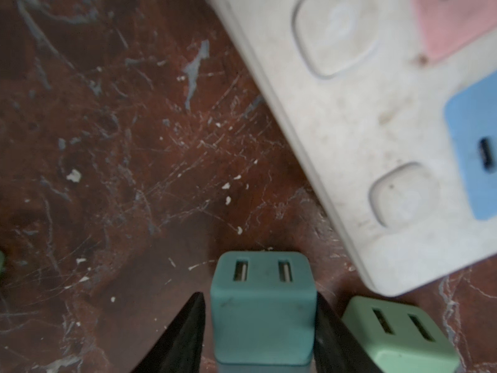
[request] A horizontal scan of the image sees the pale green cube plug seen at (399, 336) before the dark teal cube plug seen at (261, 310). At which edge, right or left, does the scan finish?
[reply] left
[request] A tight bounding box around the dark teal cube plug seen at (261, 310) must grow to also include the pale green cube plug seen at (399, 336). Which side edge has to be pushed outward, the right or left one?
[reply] right
